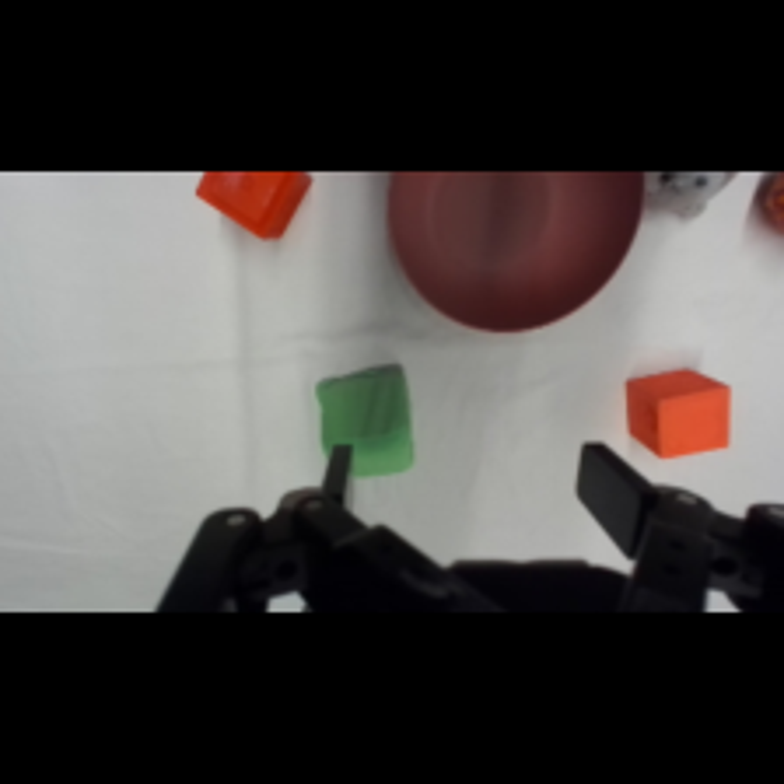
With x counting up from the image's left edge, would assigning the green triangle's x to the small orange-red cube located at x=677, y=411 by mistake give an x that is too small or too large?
too small

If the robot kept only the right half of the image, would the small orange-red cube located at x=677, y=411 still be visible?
yes

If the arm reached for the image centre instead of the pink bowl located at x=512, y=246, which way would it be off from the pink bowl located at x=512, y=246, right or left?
left

